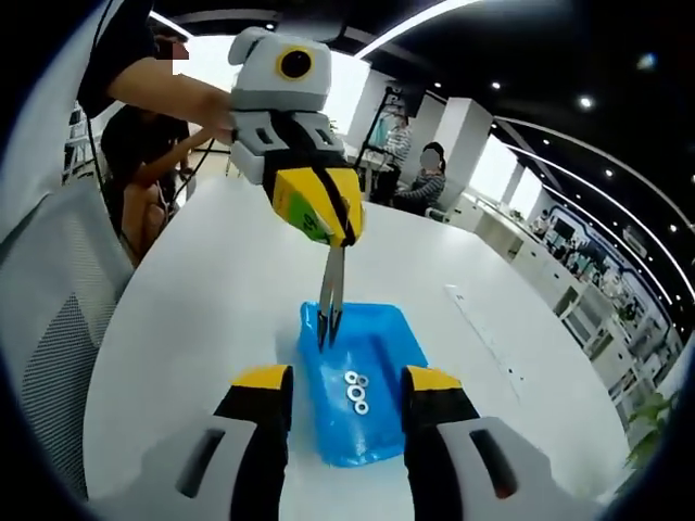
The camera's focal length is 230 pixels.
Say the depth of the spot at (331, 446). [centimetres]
13.7 cm
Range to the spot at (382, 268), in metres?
0.450 m
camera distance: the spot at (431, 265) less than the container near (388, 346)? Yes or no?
no
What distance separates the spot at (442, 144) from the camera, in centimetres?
358.6 cm
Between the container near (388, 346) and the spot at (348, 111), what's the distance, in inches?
172.2 in
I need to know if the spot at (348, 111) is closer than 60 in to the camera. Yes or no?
no
